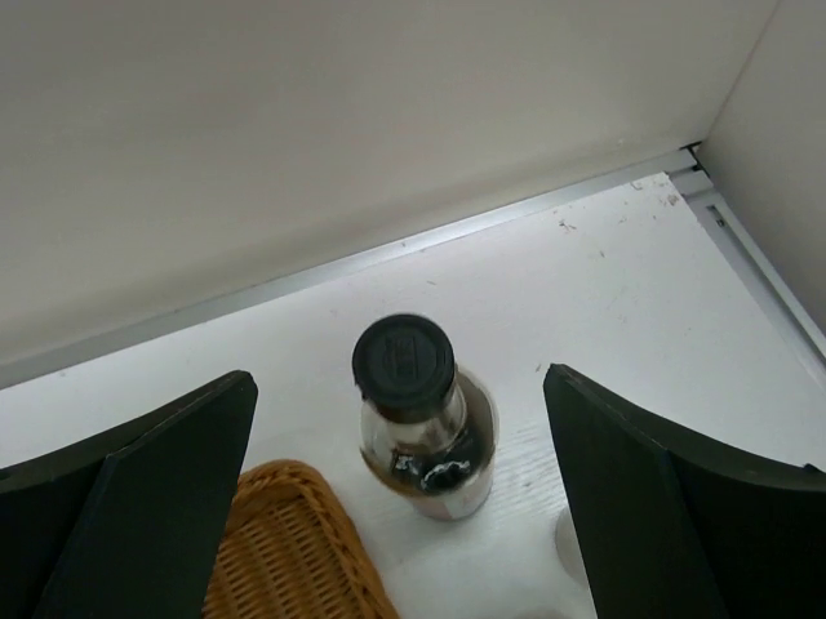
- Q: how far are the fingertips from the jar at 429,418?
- 1.8 centimetres.
